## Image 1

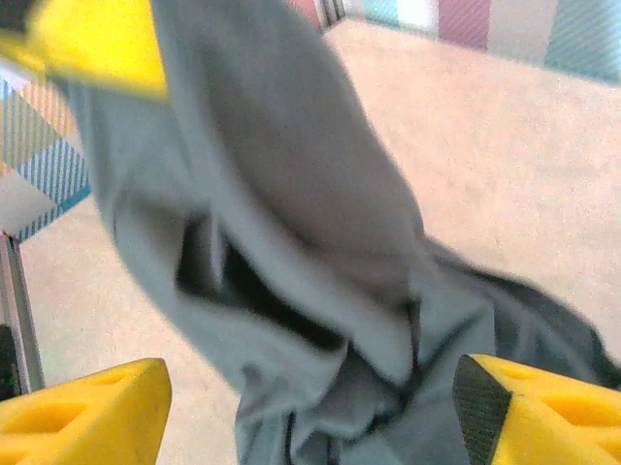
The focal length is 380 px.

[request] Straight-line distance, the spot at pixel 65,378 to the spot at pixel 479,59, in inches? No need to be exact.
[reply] ~26 inches
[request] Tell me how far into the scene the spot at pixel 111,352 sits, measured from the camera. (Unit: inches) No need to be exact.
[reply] ~16 inches
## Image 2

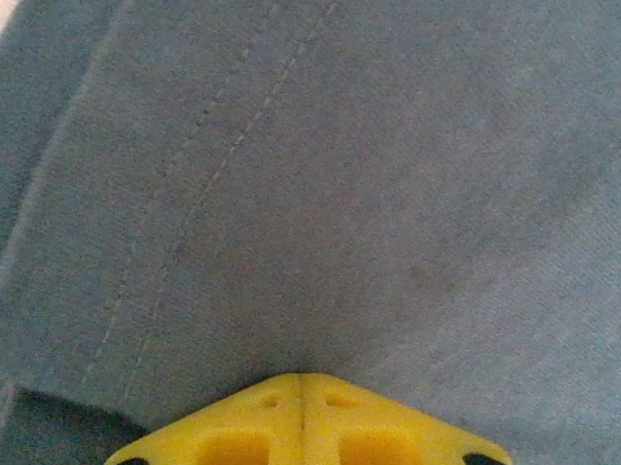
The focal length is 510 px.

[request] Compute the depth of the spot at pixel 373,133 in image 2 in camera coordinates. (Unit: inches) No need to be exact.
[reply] ~3 inches
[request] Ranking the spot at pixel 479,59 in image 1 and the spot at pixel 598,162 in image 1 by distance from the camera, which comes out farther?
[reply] The spot at pixel 479,59 in image 1
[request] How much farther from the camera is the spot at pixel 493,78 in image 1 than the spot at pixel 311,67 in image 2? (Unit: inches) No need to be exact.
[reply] 17 inches
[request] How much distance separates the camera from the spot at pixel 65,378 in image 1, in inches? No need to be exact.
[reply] ~16 inches
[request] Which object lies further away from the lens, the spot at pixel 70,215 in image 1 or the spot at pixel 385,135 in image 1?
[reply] The spot at pixel 70,215 in image 1
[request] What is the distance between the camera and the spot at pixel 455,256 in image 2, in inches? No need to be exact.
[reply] ~3 inches
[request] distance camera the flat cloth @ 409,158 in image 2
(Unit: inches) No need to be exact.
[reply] ~3 inches
